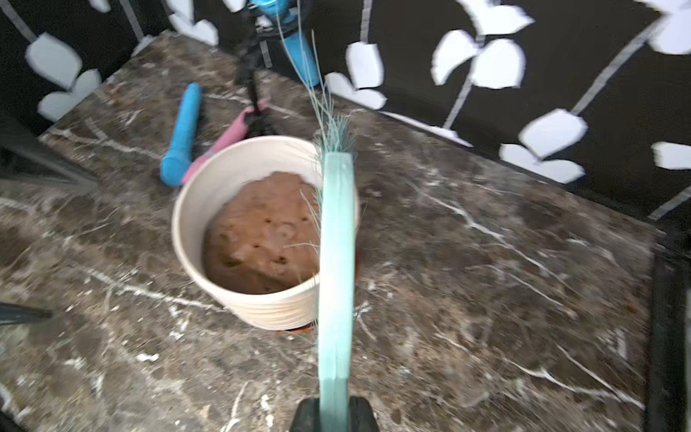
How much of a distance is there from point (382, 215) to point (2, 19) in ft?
2.396

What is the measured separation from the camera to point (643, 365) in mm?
445

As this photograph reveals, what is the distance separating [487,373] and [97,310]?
583mm

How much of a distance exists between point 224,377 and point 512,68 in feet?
2.038

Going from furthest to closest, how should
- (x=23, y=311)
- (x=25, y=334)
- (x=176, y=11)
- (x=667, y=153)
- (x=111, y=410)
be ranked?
(x=176, y=11)
(x=667, y=153)
(x=25, y=334)
(x=111, y=410)
(x=23, y=311)

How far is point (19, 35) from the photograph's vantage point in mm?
540

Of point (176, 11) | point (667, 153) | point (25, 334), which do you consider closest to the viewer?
point (25, 334)

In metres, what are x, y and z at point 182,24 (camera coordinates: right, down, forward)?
(-0.409, -0.444, 0.768)

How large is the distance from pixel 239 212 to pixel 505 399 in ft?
1.418

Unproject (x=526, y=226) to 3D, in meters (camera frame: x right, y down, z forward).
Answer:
(0.313, 0.020, 0.546)

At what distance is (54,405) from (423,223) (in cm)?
59.4

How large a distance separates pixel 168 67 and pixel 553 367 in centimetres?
91.7

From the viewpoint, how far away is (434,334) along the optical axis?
1.473 feet

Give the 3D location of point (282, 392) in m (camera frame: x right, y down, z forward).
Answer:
(-0.086, 0.226, 0.398)

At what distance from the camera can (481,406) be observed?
1.333ft

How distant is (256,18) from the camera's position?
0.435 metres

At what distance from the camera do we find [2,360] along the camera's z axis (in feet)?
1.289

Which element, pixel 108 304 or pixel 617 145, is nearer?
pixel 108 304

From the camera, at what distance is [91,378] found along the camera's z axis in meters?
0.391

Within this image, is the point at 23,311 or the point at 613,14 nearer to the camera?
the point at 23,311

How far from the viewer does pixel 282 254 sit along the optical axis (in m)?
0.374

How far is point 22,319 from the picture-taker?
16.9cm

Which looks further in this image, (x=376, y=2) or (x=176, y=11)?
(x=176, y=11)
